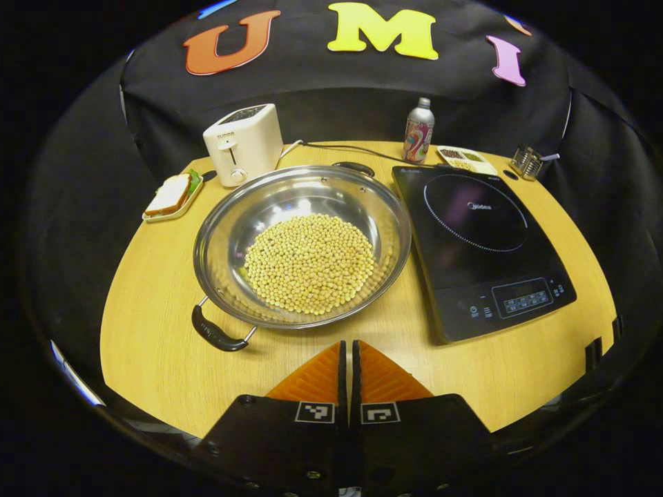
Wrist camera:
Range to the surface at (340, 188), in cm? 31.5 centimeters
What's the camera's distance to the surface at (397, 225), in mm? 246 millimeters
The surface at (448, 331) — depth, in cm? 17.0 centimeters
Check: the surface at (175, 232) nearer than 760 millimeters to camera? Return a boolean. true
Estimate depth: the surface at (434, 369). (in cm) 18.4 centimeters
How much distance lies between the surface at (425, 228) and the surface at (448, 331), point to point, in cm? 14.7 centimeters
